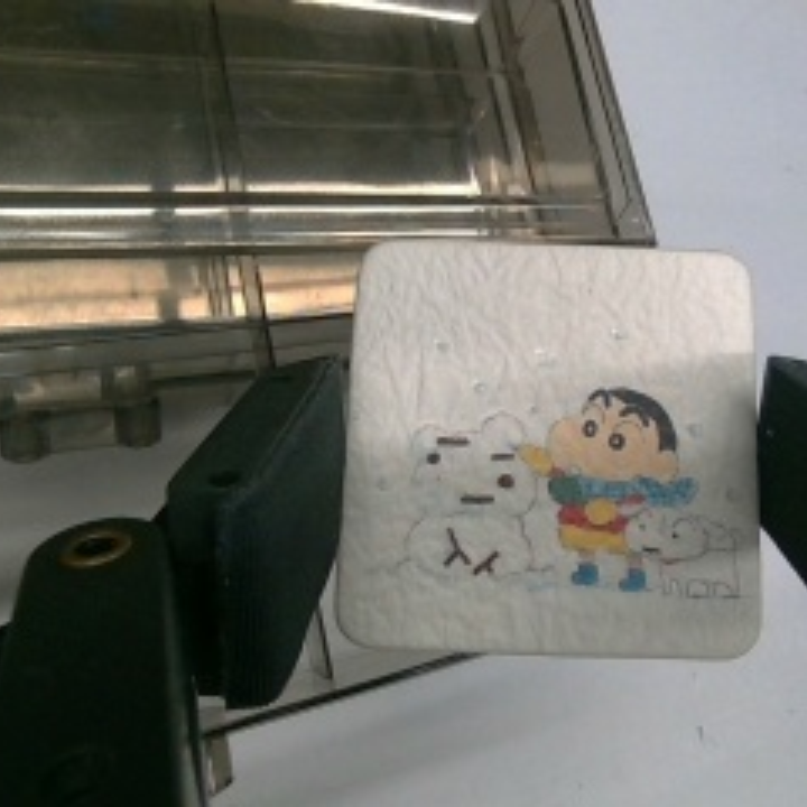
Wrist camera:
For a two-finger grasp, how wide is the small cartoon card near (553, 475) (cm)?
Roughly 4.9 cm
In this picture, how far from the camera is the small cartoon card near (553, 475) (cm)?
Roughly 8.8 cm
